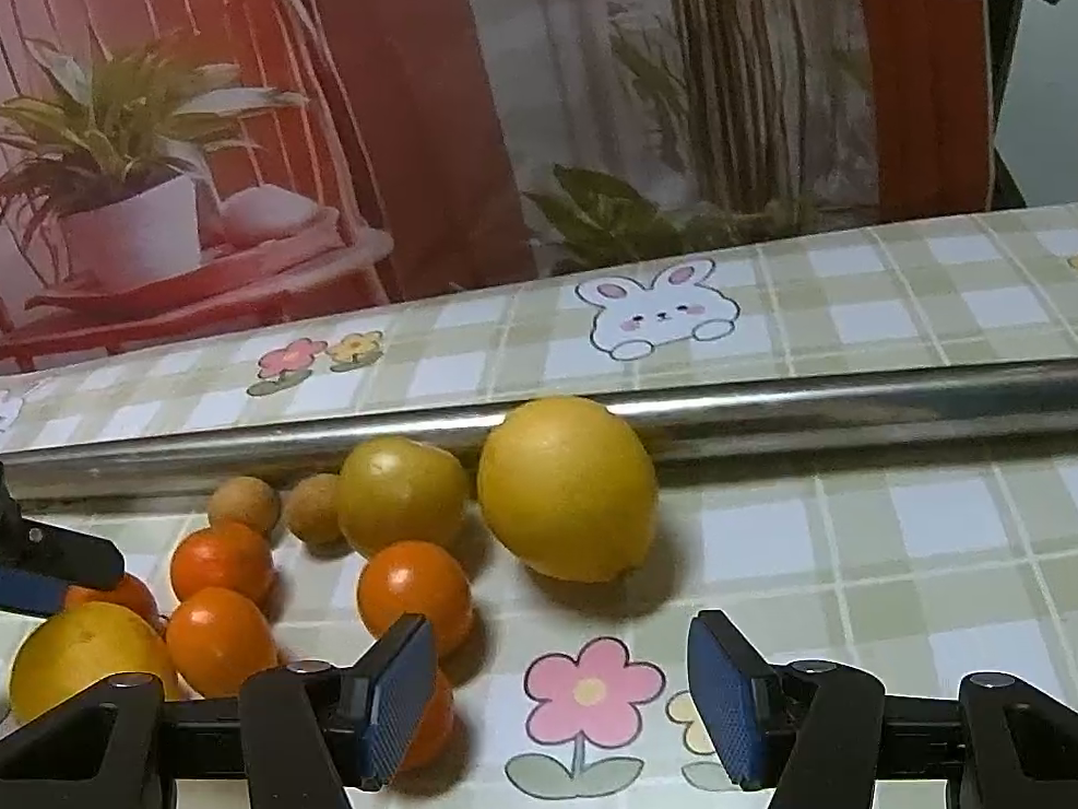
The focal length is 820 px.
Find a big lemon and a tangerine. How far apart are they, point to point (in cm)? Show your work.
Big lemon: at (565, 476), depth ≈ 25.4 cm
Tangerine: at (407, 579), depth ≈ 25.5 cm
Difference in the image plane ≈ 6.0 cm
Depth difference = 25.5 - 25.4 = 0.1 cm
Straight-line distance = sqrt(difference in the image plane^2 + depth difference^2) = sqrt(6.0^2 + 0.1^2) = 6.0 cm
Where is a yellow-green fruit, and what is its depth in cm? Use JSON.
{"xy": [401, 491], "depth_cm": 28.1}
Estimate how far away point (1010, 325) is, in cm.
33.8
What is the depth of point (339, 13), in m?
0.551
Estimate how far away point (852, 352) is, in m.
0.348
